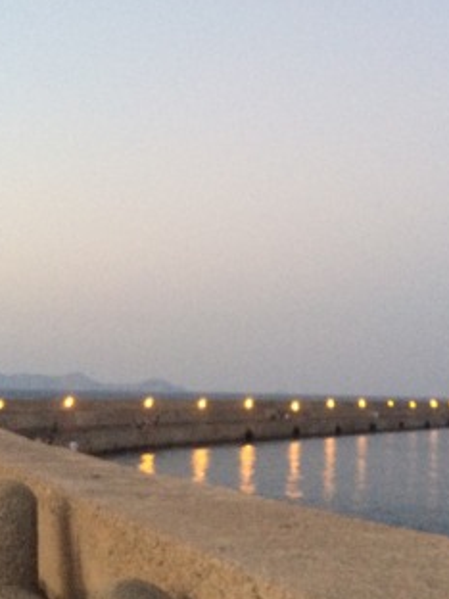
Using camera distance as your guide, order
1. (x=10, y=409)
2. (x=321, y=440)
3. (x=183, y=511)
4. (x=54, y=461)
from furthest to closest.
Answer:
1. (x=321, y=440)
2. (x=10, y=409)
3. (x=54, y=461)
4. (x=183, y=511)

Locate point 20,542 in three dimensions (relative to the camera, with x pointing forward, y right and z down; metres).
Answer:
(5.07, -0.90, 1.07)

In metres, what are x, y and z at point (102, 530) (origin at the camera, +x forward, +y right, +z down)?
(4.66, -0.49, 0.94)

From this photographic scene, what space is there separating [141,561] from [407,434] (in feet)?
156

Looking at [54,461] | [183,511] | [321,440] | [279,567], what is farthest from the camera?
[321,440]

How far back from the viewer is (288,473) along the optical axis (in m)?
25.7

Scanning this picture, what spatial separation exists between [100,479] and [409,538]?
2.45 meters

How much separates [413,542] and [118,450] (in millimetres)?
30231

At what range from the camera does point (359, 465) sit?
28.9 metres

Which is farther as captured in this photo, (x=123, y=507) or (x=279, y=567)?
(x=123, y=507)

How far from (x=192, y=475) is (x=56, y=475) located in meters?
17.6

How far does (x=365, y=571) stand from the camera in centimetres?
328

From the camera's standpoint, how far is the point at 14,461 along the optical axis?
7.07m

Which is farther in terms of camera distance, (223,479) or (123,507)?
(223,479)

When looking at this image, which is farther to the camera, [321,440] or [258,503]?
[321,440]

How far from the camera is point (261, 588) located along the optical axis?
10.1ft

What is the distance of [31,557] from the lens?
202 inches

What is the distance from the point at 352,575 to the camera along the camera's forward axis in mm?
3200

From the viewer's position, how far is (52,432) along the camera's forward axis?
31915 millimetres

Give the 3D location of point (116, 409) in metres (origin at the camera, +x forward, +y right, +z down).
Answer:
(36.20, -3.46, 3.54)

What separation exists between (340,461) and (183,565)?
26799 mm

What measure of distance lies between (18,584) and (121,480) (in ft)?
3.82

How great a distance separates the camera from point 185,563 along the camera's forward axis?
12.0ft
